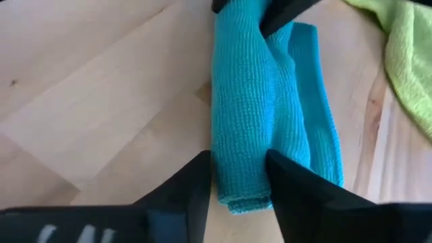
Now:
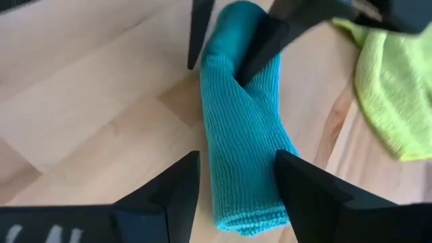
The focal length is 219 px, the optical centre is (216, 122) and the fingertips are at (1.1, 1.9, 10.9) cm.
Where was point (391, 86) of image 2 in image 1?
[422, 72]
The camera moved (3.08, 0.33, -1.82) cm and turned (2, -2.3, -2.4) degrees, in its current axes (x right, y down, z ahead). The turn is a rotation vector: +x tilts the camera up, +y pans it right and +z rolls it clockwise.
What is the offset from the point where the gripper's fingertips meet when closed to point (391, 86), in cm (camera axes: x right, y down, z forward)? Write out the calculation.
Same point in image 1: (422, 72)
Lens distortion: small
Corrected for the turn = (422, 72) rotated by (-2, 2.3, 2.4) degrees = (440, 87)
Parallax in x = 440 - 391 = 49 px
Pixels from centre = 440 - 216 = 224 px
Depth = (focal length * move right - pixels from centre * move ahead) / parallax = (219 * 3.08 - 224 * (-1.82)) / 49 = (674.52 - (-407.68)) / 49 = 1082.2 / 49 = 22.1 cm
Right of the camera ~ 17.9 cm
Down from the camera ~ -3.6 cm
Offset = (right, down, depth) - fingertips = (17.9, -3.6, 22.1) - (1.1, 1.9, 10.9) = (16.8, -5.5, 11.2) cm
Is that point where the fingertips would close? no
